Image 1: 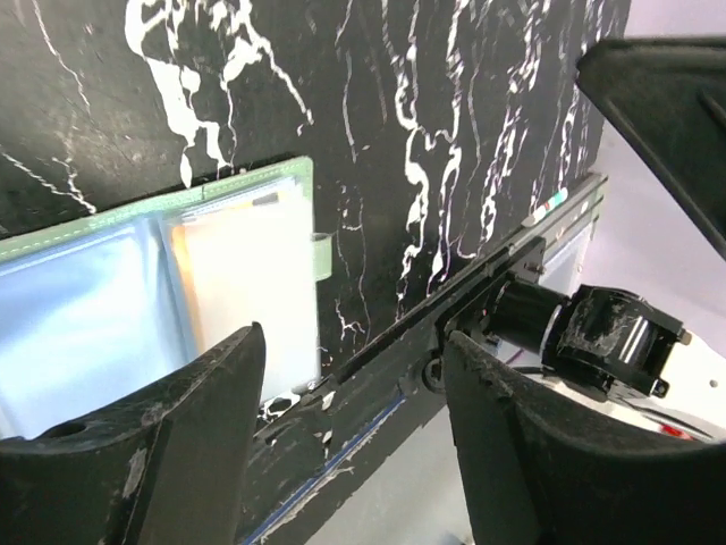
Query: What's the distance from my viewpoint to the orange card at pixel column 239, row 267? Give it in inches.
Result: 8.3 inches
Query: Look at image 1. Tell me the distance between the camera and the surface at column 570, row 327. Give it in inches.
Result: 16.2 inches
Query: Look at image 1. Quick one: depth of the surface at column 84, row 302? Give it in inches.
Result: 6.6 inches
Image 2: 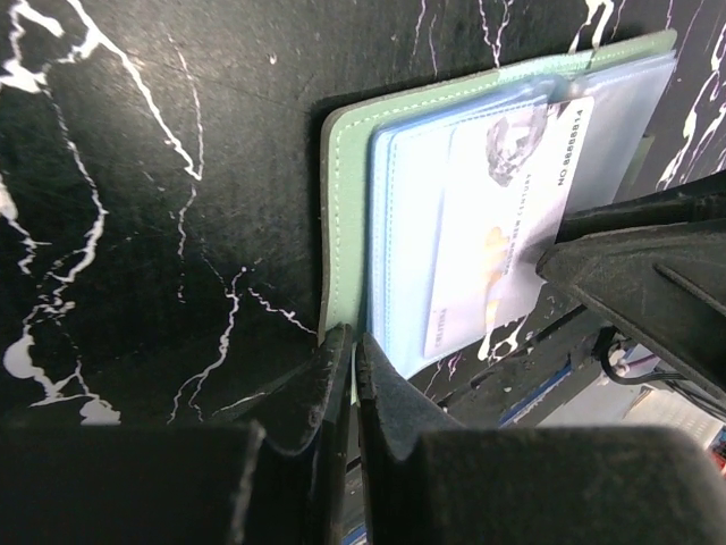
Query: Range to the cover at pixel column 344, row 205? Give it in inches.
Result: 4.6 inches
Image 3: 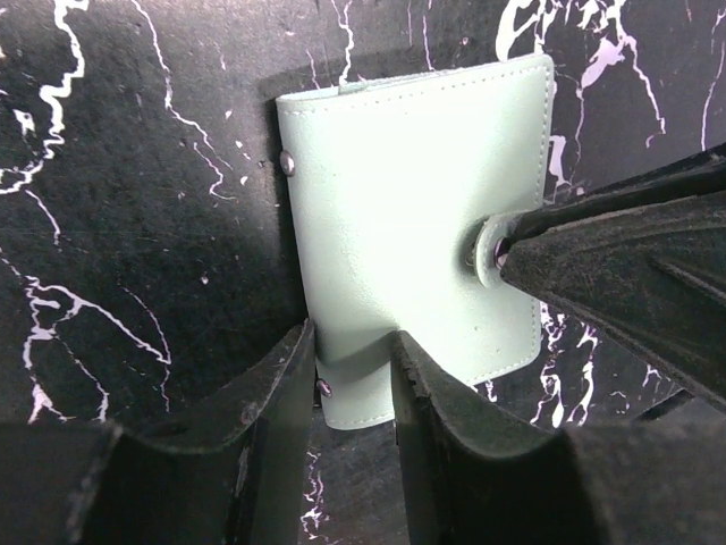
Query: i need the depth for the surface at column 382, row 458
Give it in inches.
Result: 7.6 inches
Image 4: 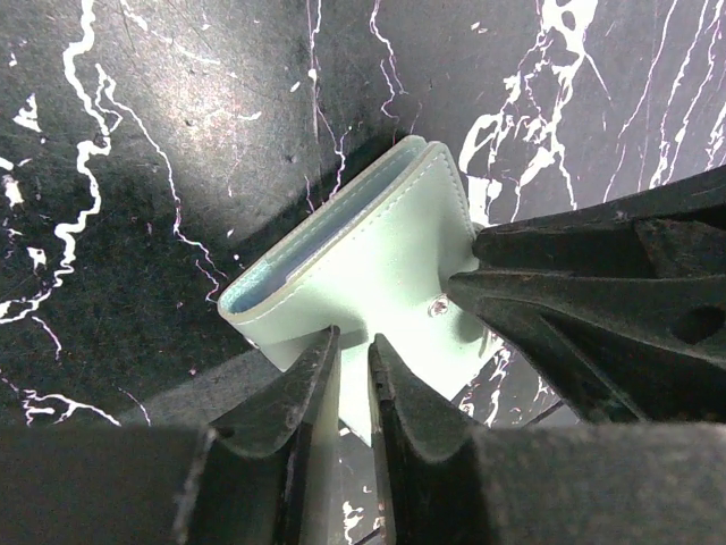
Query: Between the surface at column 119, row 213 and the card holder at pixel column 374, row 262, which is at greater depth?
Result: The card holder at pixel column 374, row 262
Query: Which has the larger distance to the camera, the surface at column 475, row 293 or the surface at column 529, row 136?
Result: The surface at column 529, row 136
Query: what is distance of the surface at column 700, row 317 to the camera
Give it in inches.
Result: 3.6 inches
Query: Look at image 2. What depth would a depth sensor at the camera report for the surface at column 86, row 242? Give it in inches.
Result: 3.4 inches
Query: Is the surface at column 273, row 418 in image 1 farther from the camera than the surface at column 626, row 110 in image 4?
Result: Yes
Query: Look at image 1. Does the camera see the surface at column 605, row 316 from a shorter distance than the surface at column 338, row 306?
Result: No
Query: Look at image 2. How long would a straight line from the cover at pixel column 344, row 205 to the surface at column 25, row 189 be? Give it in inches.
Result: 2.5 inches
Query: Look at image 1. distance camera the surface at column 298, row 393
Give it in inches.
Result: 11.4 inches
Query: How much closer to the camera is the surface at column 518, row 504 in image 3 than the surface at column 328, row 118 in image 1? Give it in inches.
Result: 7.5 inches
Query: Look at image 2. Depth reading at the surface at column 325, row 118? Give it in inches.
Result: 4.2 inches
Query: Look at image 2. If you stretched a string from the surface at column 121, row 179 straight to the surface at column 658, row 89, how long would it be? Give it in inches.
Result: 7.4 inches
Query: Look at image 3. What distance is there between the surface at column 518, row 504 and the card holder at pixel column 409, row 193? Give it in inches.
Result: 3.9 inches
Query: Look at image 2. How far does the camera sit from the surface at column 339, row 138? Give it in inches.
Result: 4.2 inches
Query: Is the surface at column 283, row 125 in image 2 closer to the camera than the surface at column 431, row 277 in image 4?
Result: Yes
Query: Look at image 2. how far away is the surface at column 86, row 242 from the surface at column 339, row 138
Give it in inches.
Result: 2.1 inches
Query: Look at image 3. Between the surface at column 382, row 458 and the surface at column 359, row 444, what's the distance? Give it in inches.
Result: 0.6 inches
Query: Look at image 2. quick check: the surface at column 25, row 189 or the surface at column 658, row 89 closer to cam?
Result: The surface at column 25, row 189
